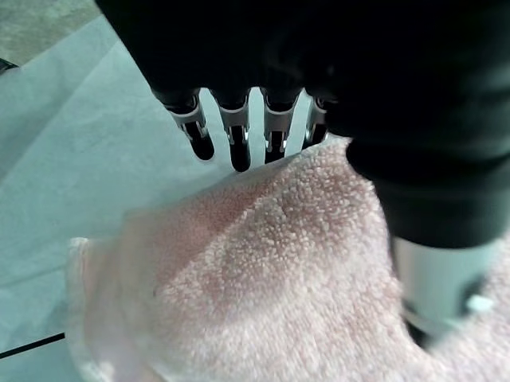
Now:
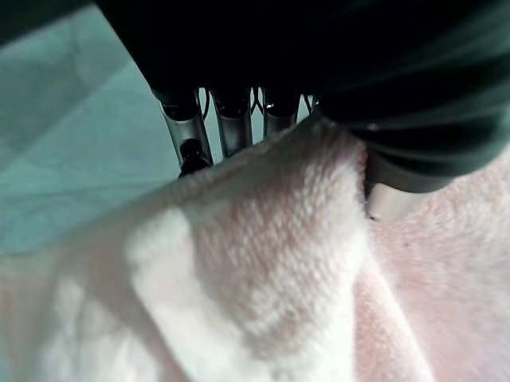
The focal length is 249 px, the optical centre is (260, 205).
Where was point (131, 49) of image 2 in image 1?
on the gripper
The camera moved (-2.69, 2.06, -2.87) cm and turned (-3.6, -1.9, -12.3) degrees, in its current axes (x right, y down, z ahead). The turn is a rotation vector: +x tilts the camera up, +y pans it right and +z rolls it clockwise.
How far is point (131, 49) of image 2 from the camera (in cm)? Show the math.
Same point in image 1: it moves with the camera, so can't triangulate
Depth by eye ≈ 8.5 cm
